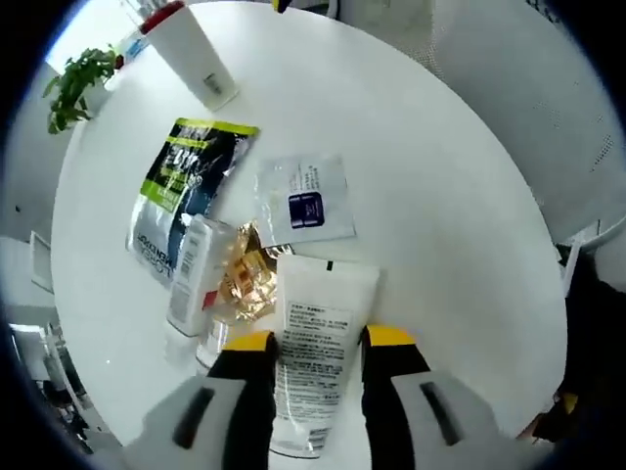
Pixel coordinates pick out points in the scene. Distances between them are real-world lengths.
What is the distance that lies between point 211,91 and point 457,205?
0.23 m

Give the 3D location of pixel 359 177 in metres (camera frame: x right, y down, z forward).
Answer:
(0.029, -0.039, 0.137)

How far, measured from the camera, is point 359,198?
0.443 feet

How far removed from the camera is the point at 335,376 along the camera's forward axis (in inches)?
4.04

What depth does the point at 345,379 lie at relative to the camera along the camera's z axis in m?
0.10

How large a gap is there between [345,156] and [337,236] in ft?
0.19

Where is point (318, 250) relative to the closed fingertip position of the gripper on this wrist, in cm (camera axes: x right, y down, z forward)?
(0.3, -4.1, 0.8)

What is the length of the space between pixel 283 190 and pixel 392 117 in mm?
107

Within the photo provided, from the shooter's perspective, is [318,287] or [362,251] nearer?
[318,287]

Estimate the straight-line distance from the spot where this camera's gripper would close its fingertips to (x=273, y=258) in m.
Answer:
0.04

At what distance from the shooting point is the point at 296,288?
107 mm

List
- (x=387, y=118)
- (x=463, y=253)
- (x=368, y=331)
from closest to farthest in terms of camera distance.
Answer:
(x=368, y=331)
(x=463, y=253)
(x=387, y=118)

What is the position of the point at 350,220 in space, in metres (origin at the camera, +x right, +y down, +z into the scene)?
(0.021, -0.009, 0.133)

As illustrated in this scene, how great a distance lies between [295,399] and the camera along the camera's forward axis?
10.0 cm

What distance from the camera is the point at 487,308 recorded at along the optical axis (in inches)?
4.35

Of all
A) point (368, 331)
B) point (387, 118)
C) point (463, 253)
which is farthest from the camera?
point (387, 118)

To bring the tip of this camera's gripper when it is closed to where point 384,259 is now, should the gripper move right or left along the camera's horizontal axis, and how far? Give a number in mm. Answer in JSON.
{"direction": "right", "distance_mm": 45}

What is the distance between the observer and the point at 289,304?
4.17 inches

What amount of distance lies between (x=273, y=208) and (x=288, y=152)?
1.80 inches

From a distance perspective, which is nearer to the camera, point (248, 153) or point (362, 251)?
point (362, 251)

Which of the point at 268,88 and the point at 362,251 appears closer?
the point at 362,251

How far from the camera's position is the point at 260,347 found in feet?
0.28

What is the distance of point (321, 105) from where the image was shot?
0.495 ft

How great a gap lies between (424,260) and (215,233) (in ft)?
0.44

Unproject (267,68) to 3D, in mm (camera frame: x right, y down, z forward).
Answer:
(-56, -184, 169)

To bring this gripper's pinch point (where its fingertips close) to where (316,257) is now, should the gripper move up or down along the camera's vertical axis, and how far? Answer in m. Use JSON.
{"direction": "up", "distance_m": 0.036}

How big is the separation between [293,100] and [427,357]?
0.23 meters
